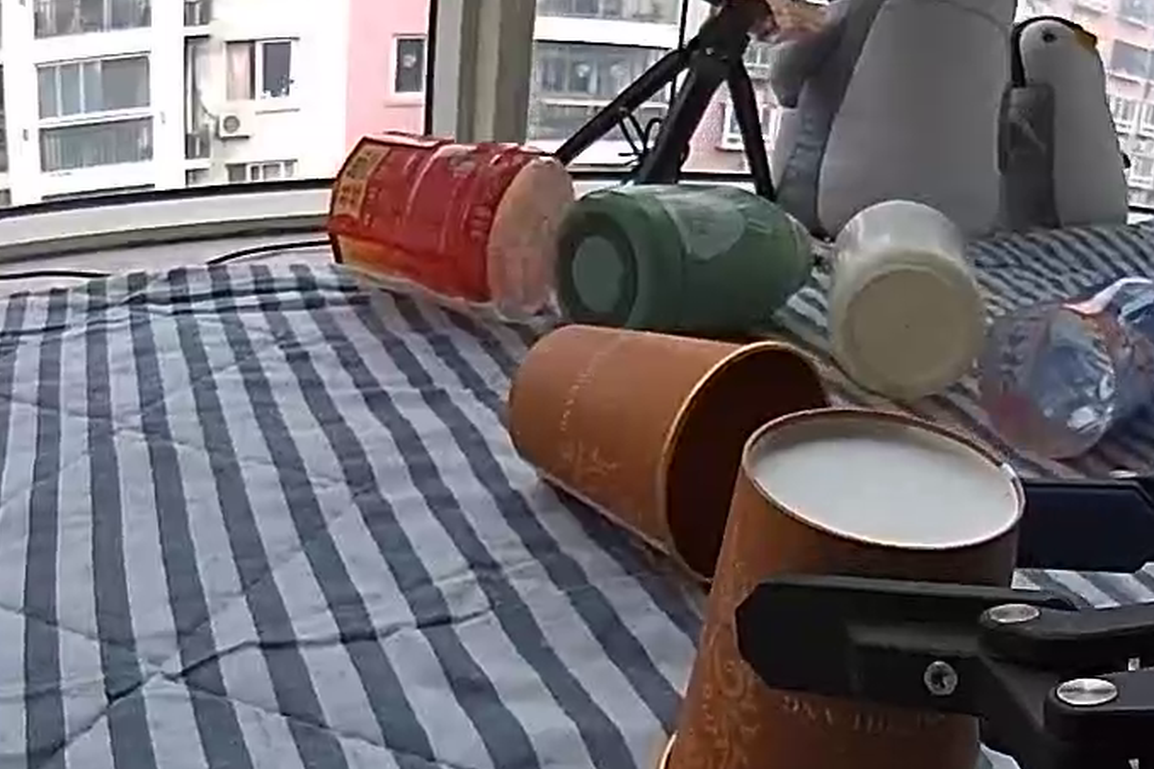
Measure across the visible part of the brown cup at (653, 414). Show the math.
Actual span ≈ 5.8 cm
Opposite edges: (594, 507), (702, 339)
Apparent span = sqrt((702 - 594)^2 + (507 - 339)^2) = 200 px
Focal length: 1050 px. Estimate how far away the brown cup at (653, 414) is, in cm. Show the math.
Distance = focal length * actual span / apparent span = 1050 * 5.8 / 200 = 30.4 cm
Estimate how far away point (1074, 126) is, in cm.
76.0
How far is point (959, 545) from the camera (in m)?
0.167
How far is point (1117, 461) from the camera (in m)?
0.419
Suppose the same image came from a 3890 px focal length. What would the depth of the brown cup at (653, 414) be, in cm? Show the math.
Distance = focal length * actual span / apparent span = 3890 * 5.8 / 200 = 112.8 cm
